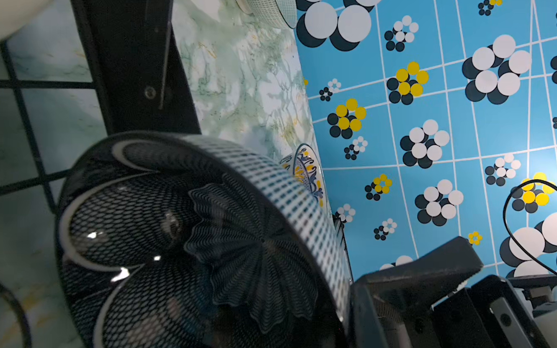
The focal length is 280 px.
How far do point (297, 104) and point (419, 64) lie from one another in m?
0.29

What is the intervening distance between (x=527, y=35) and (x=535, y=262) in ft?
1.56

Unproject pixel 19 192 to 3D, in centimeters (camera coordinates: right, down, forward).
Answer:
(-10.7, 0.6, 14.8)

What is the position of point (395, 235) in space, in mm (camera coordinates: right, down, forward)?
(290, 141, 665)

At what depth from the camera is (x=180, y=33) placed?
0.26 metres

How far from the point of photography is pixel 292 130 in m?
0.50

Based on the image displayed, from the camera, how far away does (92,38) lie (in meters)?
0.16

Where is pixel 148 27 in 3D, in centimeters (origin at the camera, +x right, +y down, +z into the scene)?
(-6.0, -6.6, 14.4)

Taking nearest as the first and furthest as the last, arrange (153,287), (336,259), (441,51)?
(336,259) → (153,287) → (441,51)

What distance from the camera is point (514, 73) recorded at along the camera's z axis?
494mm

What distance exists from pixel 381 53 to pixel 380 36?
36 mm

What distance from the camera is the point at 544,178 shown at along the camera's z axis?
51.5cm

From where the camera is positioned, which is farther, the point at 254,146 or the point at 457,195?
the point at 457,195

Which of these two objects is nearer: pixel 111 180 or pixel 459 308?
pixel 111 180

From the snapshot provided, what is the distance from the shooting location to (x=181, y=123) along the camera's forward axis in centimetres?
15.7

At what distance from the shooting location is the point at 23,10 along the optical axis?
0.255ft

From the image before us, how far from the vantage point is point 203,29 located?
0.30 metres

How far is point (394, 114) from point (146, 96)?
567mm

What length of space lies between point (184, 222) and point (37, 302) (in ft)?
0.22

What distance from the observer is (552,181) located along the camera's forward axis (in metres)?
0.51

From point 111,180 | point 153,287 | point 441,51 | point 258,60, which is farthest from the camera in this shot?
point 441,51

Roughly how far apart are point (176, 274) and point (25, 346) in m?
0.06

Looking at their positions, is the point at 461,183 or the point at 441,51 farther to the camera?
the point at 461,183
